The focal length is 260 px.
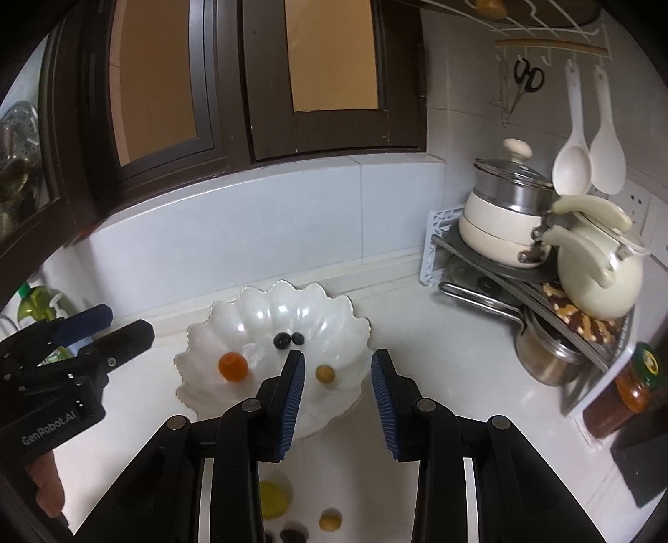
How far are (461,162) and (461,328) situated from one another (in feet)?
1.077

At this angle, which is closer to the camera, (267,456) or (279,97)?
(267,456)

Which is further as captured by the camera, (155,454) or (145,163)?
(145,163)

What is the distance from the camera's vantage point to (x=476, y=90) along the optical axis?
0.335m

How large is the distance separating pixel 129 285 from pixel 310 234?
358 mm

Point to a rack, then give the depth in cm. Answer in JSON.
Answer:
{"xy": [543, 288], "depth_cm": 28.3}

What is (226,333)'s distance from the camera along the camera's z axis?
0.392 m

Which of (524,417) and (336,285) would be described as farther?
(336,285)

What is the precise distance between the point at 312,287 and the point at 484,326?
31.7cm

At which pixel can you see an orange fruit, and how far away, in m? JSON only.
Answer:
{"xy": [233, 366], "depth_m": 0.331}

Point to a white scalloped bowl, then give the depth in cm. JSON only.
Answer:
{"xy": [212, 395], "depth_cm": 30.4}

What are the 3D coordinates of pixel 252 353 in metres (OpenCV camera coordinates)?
(-0.137, 0.106, 0.386)

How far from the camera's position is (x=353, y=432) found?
0.934ft

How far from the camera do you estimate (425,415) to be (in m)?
0.071

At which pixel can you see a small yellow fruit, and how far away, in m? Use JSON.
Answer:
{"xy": [325, 373], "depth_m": 0.332}

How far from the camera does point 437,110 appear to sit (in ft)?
1.272

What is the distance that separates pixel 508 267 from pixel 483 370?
16.1 centimetres

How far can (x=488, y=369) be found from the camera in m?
0.337

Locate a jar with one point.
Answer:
(622, 397)

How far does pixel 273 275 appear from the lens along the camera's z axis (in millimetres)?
455

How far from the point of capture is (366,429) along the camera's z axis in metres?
0.287

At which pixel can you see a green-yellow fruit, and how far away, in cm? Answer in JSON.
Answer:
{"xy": [272, 497], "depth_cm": 18.7}

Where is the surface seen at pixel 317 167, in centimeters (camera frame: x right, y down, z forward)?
(-3.3, -18.9, 37.8)
